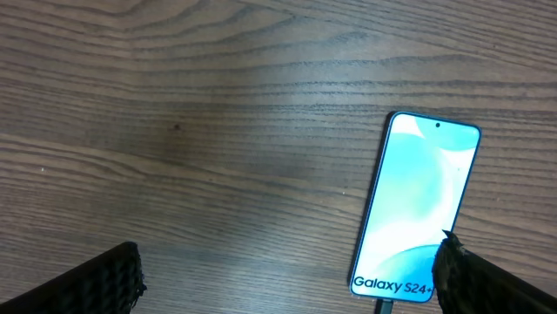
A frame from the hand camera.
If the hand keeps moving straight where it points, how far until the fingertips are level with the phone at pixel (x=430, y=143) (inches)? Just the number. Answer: 5.1
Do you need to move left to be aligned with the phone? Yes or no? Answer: No.
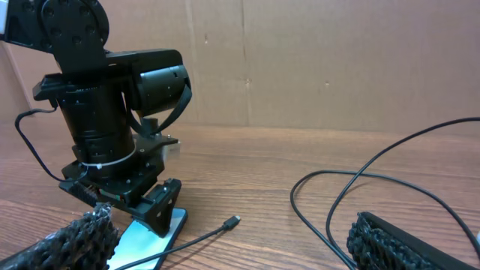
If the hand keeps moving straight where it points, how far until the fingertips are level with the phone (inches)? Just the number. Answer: 5.9
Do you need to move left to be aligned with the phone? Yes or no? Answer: Yes.
